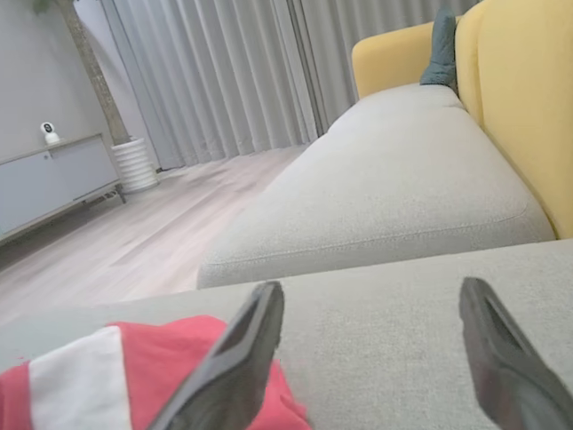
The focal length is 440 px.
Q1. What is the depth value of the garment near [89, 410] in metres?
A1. 0.19

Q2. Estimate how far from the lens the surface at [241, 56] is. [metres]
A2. 3.95

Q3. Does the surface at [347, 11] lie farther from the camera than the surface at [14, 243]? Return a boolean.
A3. true

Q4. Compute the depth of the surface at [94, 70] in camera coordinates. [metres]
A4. 3.60

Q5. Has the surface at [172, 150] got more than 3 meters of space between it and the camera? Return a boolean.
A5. true

